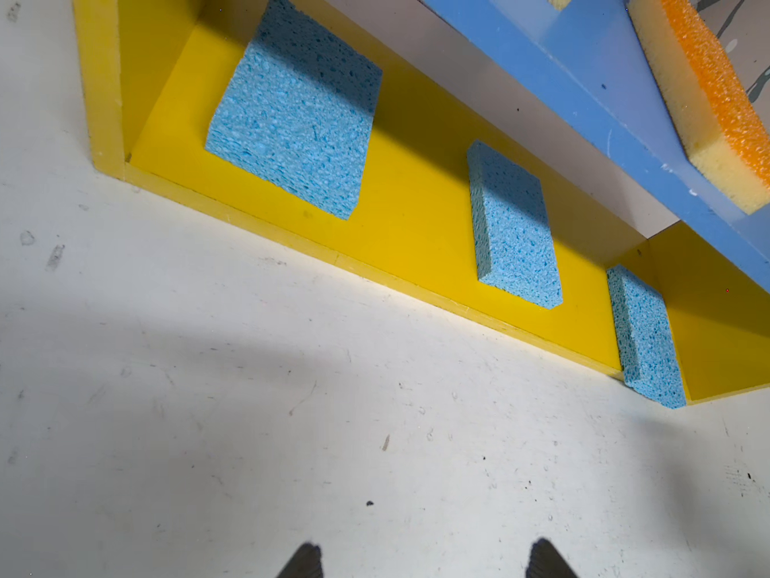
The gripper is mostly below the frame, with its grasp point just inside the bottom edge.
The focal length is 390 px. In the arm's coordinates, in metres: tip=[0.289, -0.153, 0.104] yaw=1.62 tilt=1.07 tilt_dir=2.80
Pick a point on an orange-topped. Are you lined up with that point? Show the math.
Orange-topped: pixel (722, 132)
Spot straight below the gripper: (298, 555)
Gap right in the picture: about 0.111 m
Gap up in the picture: about 0.151 m
Picture right, in the arm's axes = (cos(yaw), sin(yaw)) = (cos(1.62), sin(1.62)) = (-0.049, 0.999)
Picture up, in the arm's axes = (-sin(yaw), cos(yaw)) = (-0.999, -0.049)
Move = gap right * picture right + gap up * picture up = 0.111 * (-0.049, 0.999) + 0.151 * (-0.999, -0.049) = (-0.156, 0.103) m
Target = tip + move = (0.289, -0.153) + (-0.156, 0.103) = (0.133, -0.050) m
Distance to move = sqrt((-0.156)^2 + 0.103^2) = 0.187 m
Lined up (within 0.02 m)? 0.187 >= 0.02, so no
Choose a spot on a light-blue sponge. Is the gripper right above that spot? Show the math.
Light-blue sponge: pixel (653, 376)
Spot straight below the gripper: (298, 555)
Gap right in the picture: about 0.287 m
Gap up in the picture: about 0.127 m
Picture right, in the arm's axes = (cos(yaw), sin(yaw)) = (cos(1.62), sin(1.62)) = (-0.049, 0.999)
Picture up, in the arm's axes = (-sin(yaw), cos(yaw)) = (-0.999, -0.049)
Move = gap right * picture right + gap up * picture up = 0.287 * (-0.049, 0.999) + 0.127 * (-0.999, -0.049) = (-0.141, 0.280) m
Target = tip + move = (0.289, -0.153) + (-0.141, 0.280) = (0.148, 0.127) m
Distance to move = sqrt((-0.141)^2 + 0.280^2) = 0.313 m
Lined up (within 0.02 m)? 0.313 >= 0.02, so no
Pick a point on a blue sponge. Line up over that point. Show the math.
Blue sponge: pixel (290, 127)
Spot straight below the gripper: (298, 555)
Gap right in the picture: about -0.043 m
Gap up in the picture: about 0.187 m
Picture right, in the arm's axes = (cos(yaw), sin(yaw)) = (cos(1.62), sin(1.62)) = (-0.049, 0.999)
Picture up, in the arm's axes = (-sin(yaw), cos(yaw)) = (-0.999, -0.049)
Move = gap right * picture right + gap up * picture up = -0.043 * (-0.049, 0.999) + 0.187 * (-0.999, -0.049) = (-0.185, -0.052) m
Target = tip + move = (0.289, -0.153) + (-0.185, -0.052) = (0.104, -0.205) m
Distance to move = sqrt((-0.185)^2 + (-0.052)^2) = 0.192 m
Lined up already (within 0.02 m)? 0.192 >= 0.02, so no
